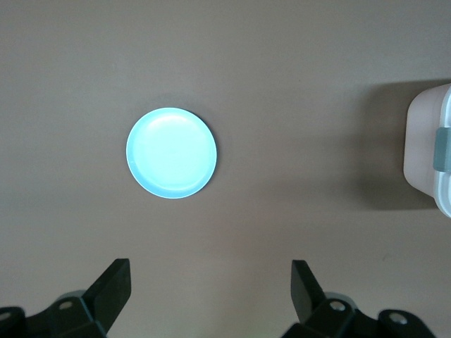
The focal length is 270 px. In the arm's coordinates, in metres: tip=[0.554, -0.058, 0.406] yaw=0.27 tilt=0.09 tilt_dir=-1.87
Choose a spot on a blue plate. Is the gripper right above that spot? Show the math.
Blue plate: pixel (171, 146)
Going straight down, the gripper lands at: (232, 170)
Gap right in the picture ~ -0.122 m
Gap up in the picture ~ 0.053 m
Picture right, in the arm's axes = (cos(yaw), sin(yaw)) = (cos(0.27), sin(0.27)) = (0.964, 0.267)
Picture up, in the arm's axes = (-sin(yaw), cos(yaw)) = (-0.267, 0.964)
Move = gap right * picture right + gap up * picture up = -0.122 * (0.964, 0.267) + 0.053 * (-0.267, 0.964) = (-0.132, 0.019) m
New position = tip + move = (0.554, -0.058) + (-0.132, 0.019) = (0.422, -0.039) m
Distance to move = sqrt((-0.132)**2 + 0.019**2) = 0.133 m
Lined up (within 0.02 m)? 0.133 >= 0.02, so no
